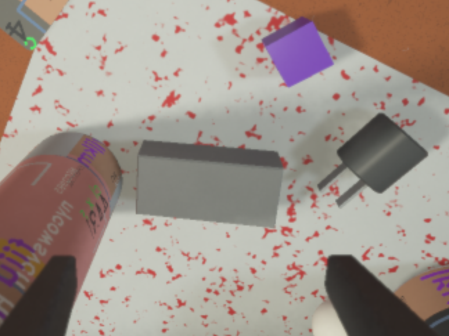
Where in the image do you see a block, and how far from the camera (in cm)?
(208,183), 20.7 cm

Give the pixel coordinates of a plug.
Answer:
(376, 158)

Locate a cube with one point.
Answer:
(297, 52)

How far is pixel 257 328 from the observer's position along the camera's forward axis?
27.4 cm

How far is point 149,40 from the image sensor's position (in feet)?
0.644

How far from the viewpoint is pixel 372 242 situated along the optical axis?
0.815 feet

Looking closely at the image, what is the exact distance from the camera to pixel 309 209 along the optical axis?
0.239 meters

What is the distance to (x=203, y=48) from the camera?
0.653 feet

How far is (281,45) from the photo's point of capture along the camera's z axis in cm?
17.9

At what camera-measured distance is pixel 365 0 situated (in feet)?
0.631
